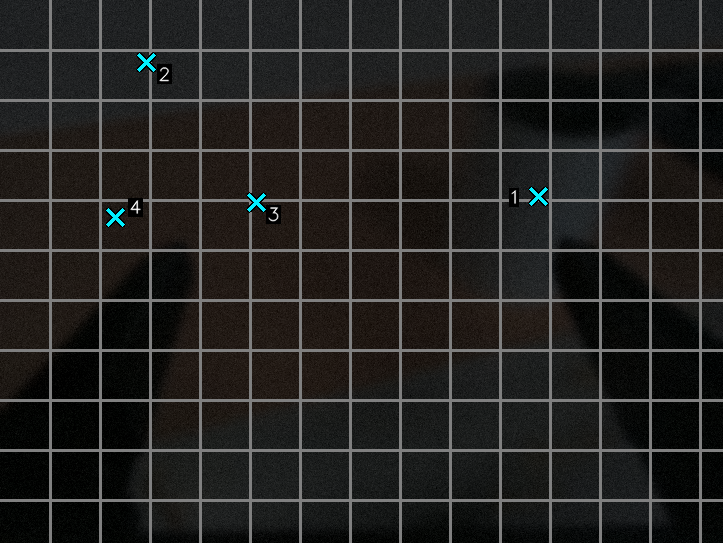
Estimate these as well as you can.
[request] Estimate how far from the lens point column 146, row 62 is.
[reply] Estimated at 0.773 m.
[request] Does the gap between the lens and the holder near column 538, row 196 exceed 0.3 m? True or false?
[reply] true
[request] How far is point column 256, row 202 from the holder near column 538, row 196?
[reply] Roughly 0.366 m in a straight line.
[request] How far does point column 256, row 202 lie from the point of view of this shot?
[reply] 0.650 m.
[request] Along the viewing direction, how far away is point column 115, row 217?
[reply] It's roughly 0.612 m from the lens.
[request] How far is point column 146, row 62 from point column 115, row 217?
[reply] 0.315 m
